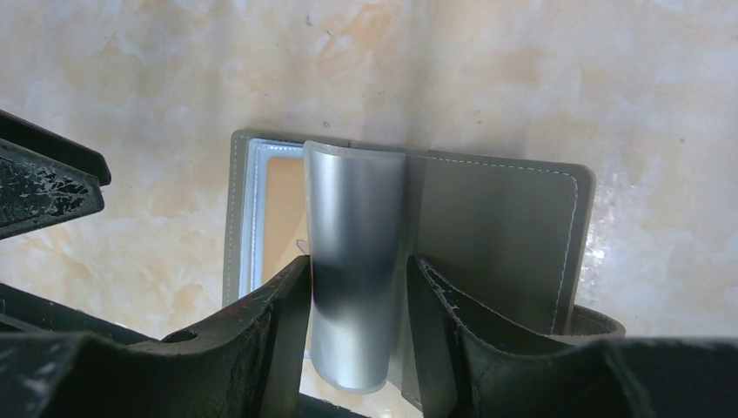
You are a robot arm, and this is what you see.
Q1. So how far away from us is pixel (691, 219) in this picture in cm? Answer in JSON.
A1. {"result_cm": 13.6}

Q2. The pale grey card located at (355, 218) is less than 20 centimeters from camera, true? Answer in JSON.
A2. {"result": true}

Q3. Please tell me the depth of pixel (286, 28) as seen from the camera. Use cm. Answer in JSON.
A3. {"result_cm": 17.0}

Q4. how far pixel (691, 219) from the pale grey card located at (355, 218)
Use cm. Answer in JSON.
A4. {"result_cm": 12.2}

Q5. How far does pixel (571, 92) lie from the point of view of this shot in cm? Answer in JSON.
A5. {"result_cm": 14.2}

